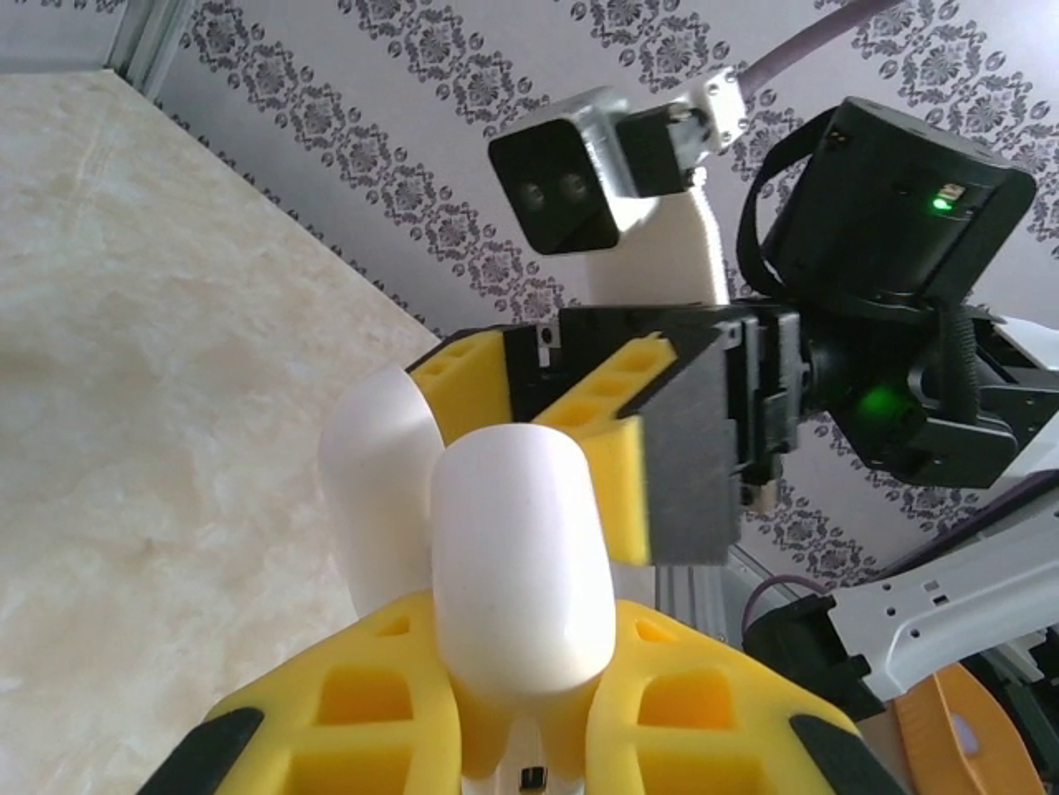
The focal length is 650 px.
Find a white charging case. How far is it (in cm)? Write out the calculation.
Pixel: (513, 555)
Opposite edges: (506, 424), (534, 697)
Apparent size = √((534 - 506)² + (697 - 424)²) = 274 px
Real size ≈ 3.1 cm
Depth = focal length × real size / apparent size = 650 × 3.1 / 274 = 7.4 cm
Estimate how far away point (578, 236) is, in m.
0.191
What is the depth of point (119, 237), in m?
0.469
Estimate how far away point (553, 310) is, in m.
0.709
